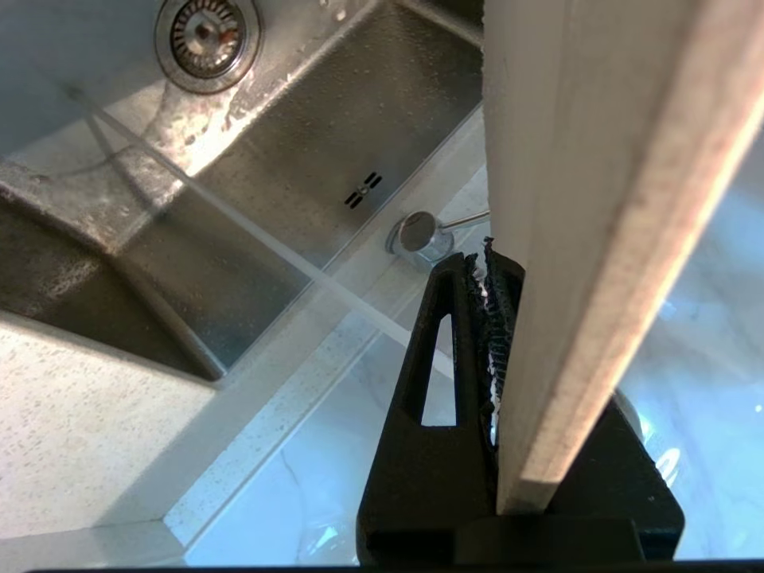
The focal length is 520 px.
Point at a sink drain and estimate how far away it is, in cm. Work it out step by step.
Location: (206, 29)
Opposite edges: (156, 46), (257, 46)
Span in the image = 257 - 156 = 101 px
Actual span ≈ 10.4 cm
Distance from the camera = focal length · actual span / span in the image = 520 · 10.4 / 101 = 53.5 cm
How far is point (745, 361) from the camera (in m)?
0.56
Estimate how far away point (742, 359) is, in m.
0.57
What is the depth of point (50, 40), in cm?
39.7
